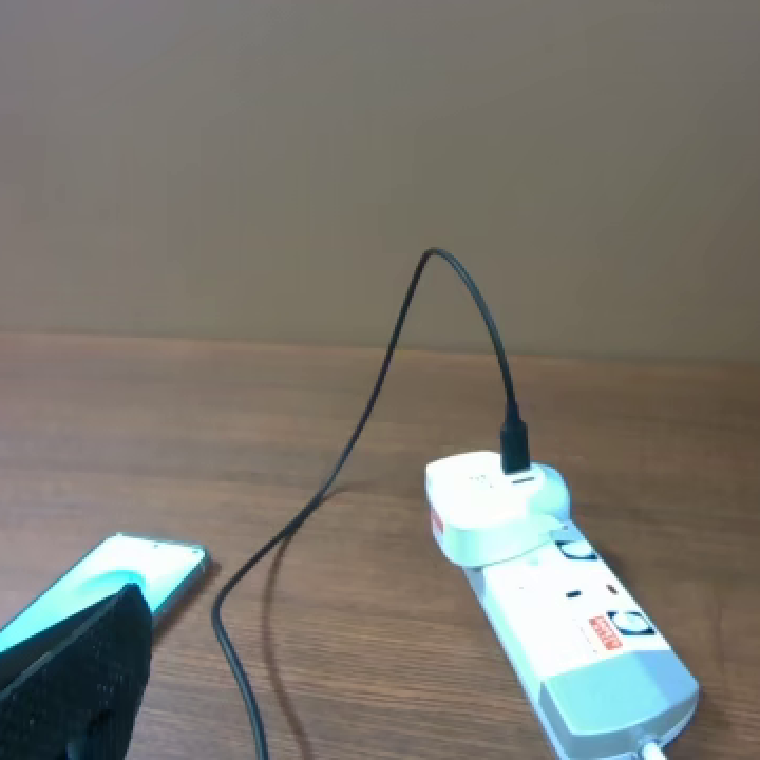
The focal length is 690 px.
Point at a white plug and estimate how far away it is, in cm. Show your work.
Position in the image: (499, 509)
Opposite edges: (432, 520), (565, 486)
Size in the image = √((565 − 432)² + (520 − 486)²) = 137 px
Real size ≈ 7.0 cm
Distance = focal length × real size / size in the image = 690 × 7.0 / 137 = 35.3 cm
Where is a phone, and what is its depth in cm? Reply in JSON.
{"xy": [157, 562], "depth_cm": 37.2}
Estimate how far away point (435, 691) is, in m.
0.31
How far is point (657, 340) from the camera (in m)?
0.63
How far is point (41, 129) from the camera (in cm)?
61.7
